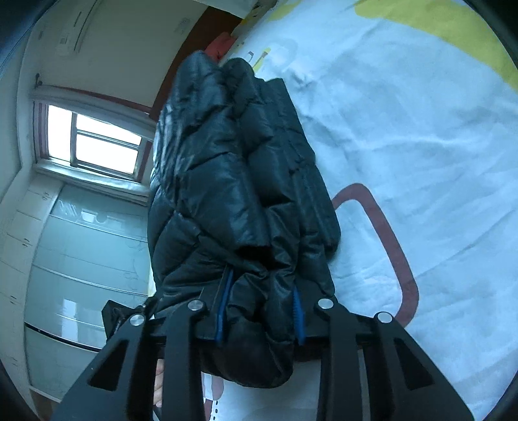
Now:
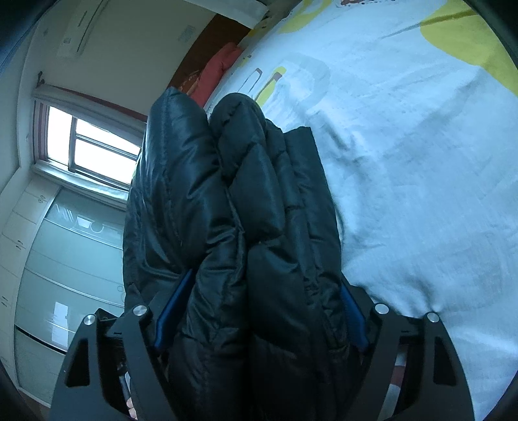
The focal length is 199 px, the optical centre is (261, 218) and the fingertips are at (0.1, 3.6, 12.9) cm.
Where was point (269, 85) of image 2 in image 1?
[259, 62]
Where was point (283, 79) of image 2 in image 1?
[268, 55]
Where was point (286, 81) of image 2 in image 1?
[270, 56]
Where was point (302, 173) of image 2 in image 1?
[282, 113]
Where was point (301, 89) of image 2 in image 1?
[280, 59]
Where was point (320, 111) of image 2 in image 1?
[289, 68]
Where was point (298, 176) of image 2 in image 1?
[280, 116]
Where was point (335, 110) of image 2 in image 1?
[298, 65]
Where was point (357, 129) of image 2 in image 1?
[309, 72]
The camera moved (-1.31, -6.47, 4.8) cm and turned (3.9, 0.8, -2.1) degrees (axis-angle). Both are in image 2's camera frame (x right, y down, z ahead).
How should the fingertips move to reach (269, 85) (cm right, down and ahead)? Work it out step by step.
Same point in image 1: (259, 62)
Lens distortion: too large to triangulate
Estimated depth ≈ 24.8 cm
Right of the camera ≈ 1.2 cm
Down from the camera ≈ -19.7 cm
From the fingertips = (right, down, depth) − fingertips = (1.2, -19.7, 24.8) − (0.1, 3.6, 12.9) = (1.1, -23.3, 11.9) cm
Between the fingers? no
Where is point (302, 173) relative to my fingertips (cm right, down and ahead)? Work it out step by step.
Same point in image 1: (282, 113)
Lens distortion: too large to triangulate
Estimated depth ≈ 11.0 cm
Right of the camera ≈ 2.4 cm
Down from the camera ≈ -2.6 cm
From the fingertips = (right, down, depth) − fingertips = (2.4, -2.6, 11.0) − (0.1, 3.6, 12.9) = (2.3, -6.2, -1.9) cm
Between the fingers? no
